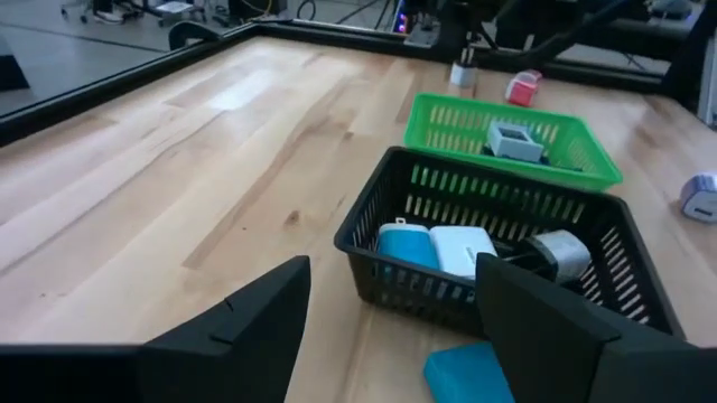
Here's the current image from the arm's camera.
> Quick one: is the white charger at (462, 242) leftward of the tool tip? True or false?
false
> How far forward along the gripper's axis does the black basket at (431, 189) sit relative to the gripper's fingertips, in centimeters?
approximately 15.3 centimeters
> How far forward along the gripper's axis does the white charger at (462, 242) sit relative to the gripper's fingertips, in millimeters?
approximately 102 millimeters
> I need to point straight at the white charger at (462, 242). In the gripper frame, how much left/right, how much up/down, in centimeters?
5.0 centimeters to the right; 4.1 centimeters down
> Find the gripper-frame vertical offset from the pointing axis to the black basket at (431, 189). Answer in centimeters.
2.3 centimeters down
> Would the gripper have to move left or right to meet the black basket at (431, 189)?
right
